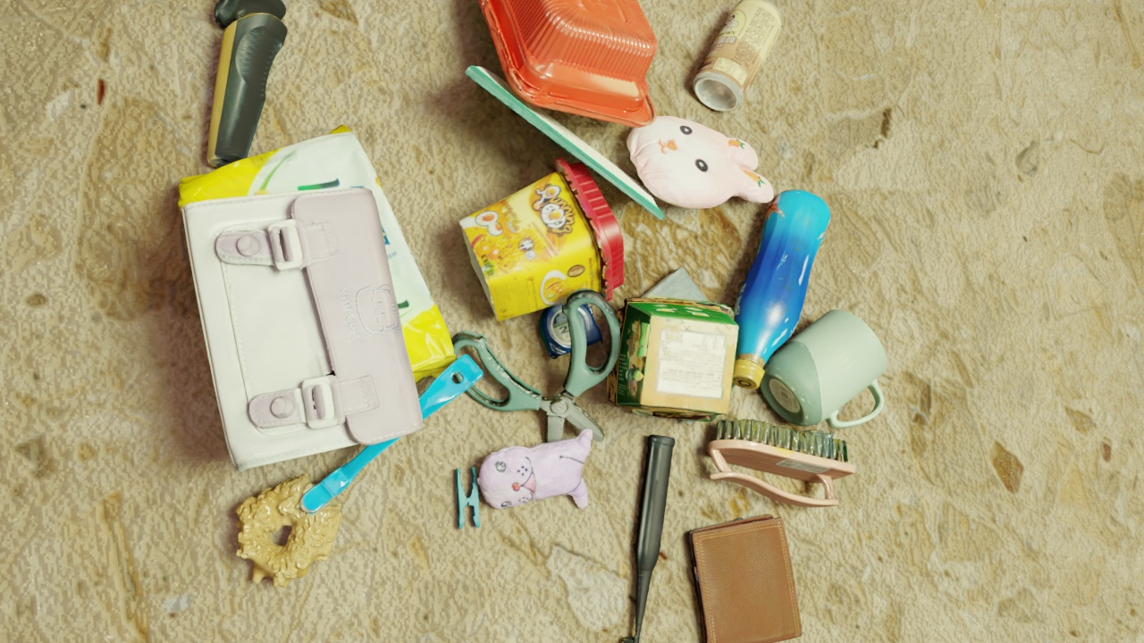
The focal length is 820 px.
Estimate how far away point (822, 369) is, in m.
0.793
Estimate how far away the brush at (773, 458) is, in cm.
81.7
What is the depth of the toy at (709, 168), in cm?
84.2
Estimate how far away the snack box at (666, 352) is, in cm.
74.5
